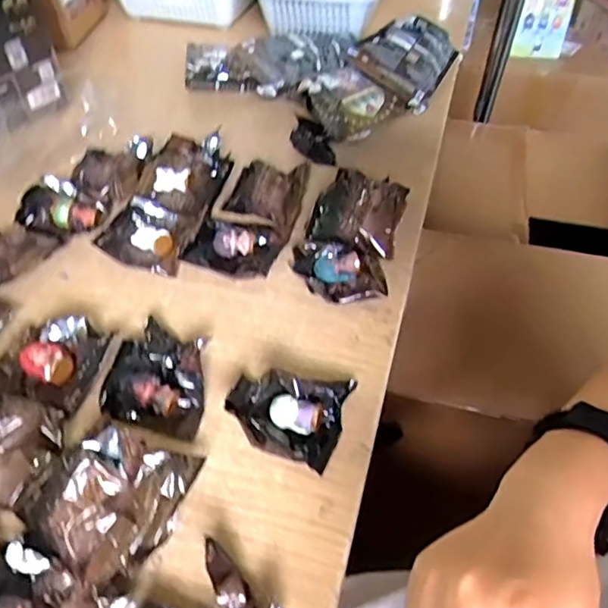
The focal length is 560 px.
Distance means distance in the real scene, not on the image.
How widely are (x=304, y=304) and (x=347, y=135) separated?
0.259 m

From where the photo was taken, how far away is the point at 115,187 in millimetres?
614

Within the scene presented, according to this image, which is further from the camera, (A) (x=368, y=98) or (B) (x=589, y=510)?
(A) (x=368, y=98)

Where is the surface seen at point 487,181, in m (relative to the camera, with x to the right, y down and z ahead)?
(0.363, -0.242, 1.103)

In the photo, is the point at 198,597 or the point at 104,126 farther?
the point at 104,126

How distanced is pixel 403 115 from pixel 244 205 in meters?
0.262

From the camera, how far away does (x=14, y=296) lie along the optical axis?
52.1 centimetres

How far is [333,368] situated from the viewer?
1.531 feet

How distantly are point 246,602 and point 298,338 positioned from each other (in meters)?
0.212

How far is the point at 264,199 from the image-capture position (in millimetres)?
582

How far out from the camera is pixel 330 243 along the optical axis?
54.7 centimetres

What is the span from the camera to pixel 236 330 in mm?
494

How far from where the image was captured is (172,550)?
0.370m

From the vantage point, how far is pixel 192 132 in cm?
76.5

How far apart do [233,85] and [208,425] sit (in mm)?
531

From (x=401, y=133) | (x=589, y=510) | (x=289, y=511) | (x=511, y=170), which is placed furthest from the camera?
(x=511, y=170)

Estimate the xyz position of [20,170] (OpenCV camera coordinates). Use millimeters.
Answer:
(-330, -155, 663)

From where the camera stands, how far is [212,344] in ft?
1.584

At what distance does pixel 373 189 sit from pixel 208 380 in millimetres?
246

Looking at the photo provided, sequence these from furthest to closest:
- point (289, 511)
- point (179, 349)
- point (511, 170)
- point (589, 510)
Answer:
point (511, 170) > point (179, 349) > point (289, 511) > point (589, 510)

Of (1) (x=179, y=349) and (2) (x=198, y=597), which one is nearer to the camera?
(2) (x=198, y=597)

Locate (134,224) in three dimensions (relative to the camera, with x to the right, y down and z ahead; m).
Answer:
(-0.167, -0.078, 0.559)

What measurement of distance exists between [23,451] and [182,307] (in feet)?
0.573
